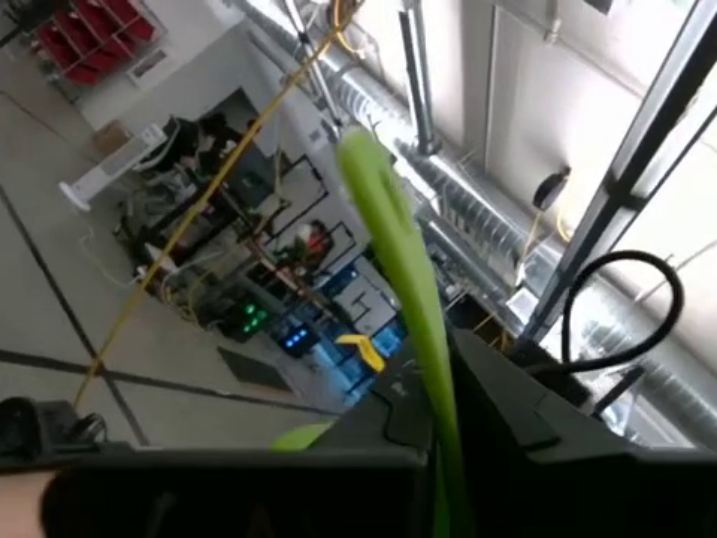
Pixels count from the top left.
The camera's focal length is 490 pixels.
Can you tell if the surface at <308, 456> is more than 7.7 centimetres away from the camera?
no
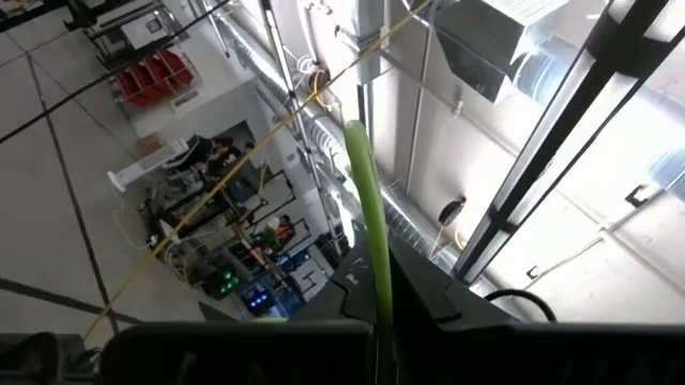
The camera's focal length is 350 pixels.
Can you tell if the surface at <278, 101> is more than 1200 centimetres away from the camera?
no
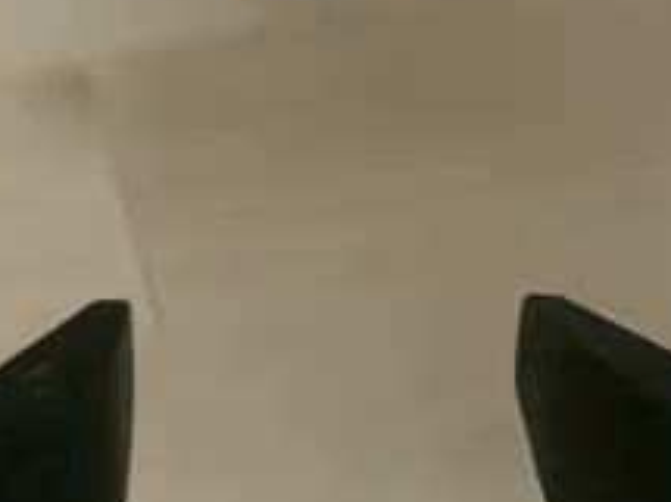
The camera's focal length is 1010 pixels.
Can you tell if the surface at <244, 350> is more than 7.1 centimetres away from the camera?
yes
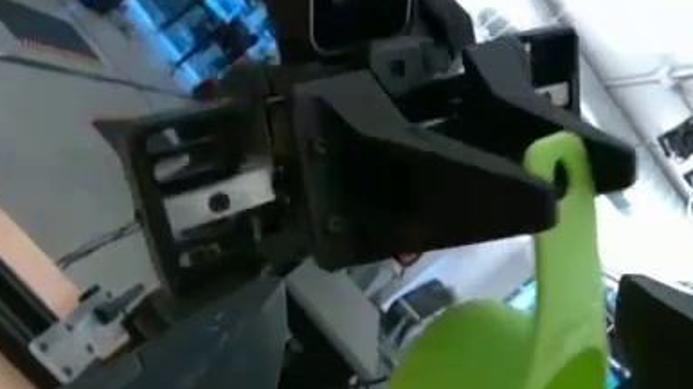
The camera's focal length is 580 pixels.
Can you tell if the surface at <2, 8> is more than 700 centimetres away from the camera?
no
